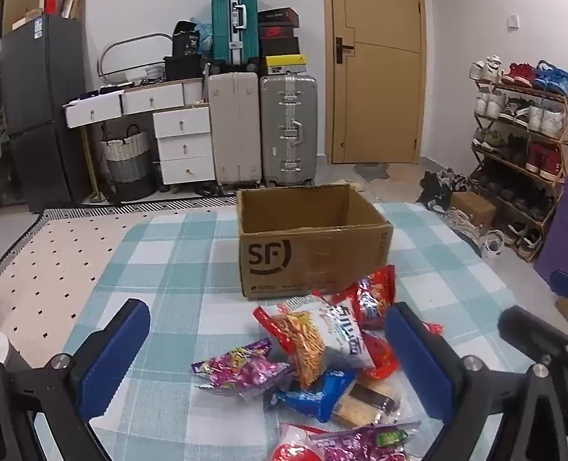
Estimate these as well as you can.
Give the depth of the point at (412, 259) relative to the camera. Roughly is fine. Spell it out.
five hundred thirty-five millimetres
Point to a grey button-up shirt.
not in view
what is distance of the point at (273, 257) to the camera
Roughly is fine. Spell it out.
four hundred ten millimetres
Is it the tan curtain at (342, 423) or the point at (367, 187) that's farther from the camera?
no tan curtain in view
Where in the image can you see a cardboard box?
(311, 237)
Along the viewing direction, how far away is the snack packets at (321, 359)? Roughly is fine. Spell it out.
two hundred sixty-eight millimetres
